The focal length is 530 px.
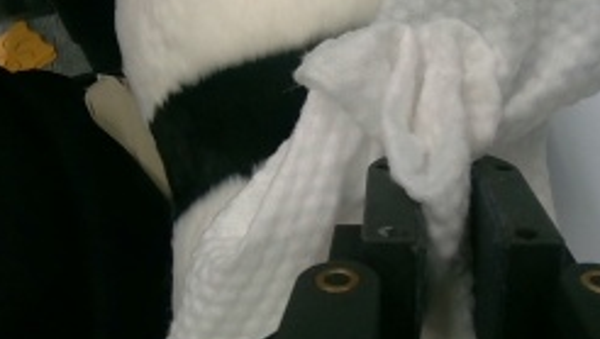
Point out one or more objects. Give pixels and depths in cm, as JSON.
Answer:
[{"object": "white cloth", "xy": [454, 93], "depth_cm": 9.0}]

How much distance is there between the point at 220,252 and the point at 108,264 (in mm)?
254

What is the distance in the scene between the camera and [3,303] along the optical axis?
29.2 cm

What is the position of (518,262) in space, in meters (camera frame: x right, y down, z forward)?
(0.029, 0.012, 0.067)

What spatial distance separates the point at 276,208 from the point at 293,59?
0.05 m

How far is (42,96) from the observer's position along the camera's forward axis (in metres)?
0.39

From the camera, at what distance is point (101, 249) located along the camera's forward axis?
333mm

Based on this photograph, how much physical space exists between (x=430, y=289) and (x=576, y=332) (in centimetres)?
3.1

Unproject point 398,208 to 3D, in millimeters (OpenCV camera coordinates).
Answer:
(16, 6, 81)

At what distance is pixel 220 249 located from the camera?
4.00 inches

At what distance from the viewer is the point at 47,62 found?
121.3 cm

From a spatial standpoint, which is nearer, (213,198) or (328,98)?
(328,98)

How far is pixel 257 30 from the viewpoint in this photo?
140 mm

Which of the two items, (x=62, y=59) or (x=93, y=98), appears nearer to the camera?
(x=93, y=98)

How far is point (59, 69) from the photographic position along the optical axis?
1.22 m

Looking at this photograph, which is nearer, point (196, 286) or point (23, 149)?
point (196, 286)

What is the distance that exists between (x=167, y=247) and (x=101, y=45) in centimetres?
27.0

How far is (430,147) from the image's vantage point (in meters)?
0.09
